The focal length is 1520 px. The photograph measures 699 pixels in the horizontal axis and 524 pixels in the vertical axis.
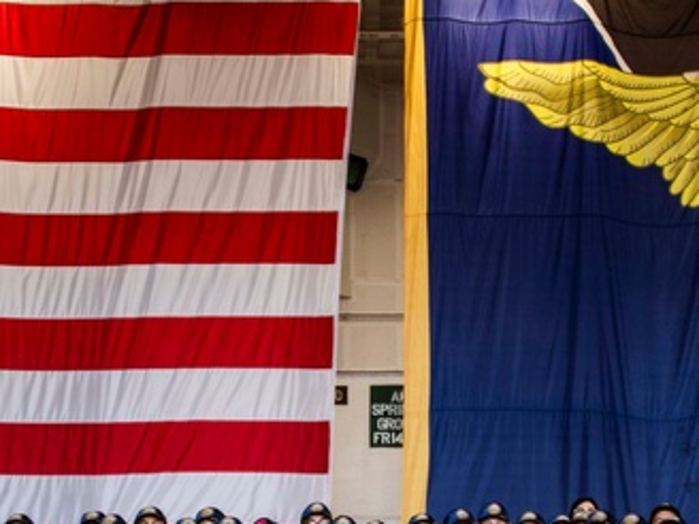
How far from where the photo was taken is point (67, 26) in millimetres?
11457

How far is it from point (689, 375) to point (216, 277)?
3413mm

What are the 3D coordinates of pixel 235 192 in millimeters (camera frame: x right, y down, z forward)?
(-817, -492, 10961)

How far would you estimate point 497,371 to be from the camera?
10.5m

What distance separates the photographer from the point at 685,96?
36.5ft

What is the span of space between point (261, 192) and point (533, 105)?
6.78 ft

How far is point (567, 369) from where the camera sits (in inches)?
415

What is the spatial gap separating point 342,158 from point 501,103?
1.22 m

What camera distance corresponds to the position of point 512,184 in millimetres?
10892

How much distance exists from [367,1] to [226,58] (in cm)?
325

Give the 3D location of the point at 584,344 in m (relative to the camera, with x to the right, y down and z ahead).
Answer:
(1.65, 0.58, 10.57)

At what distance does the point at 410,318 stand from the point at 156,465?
79.9 inches

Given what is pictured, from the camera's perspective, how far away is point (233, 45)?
444 inches

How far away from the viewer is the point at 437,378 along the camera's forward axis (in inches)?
411

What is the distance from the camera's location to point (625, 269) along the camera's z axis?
10.8 m

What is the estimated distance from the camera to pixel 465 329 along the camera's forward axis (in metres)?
10.6

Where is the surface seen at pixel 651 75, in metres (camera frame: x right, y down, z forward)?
(2.21, -1.36, 11.14)

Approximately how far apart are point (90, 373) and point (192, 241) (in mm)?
1186
